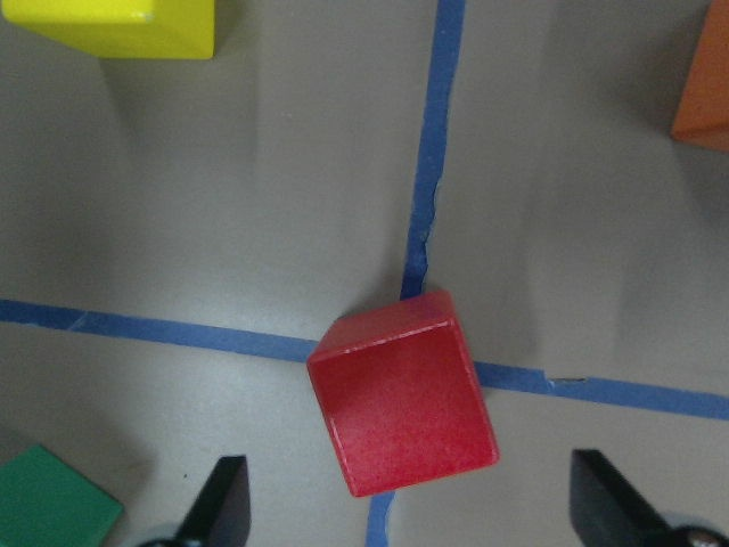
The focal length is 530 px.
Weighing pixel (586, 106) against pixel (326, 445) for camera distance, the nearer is pixel (586, 106).
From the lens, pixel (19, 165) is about eight inches away.
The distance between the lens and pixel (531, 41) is seven inches.
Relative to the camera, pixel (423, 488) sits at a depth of nine inches.
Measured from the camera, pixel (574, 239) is eight inches away.
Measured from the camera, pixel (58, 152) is eight inches away.
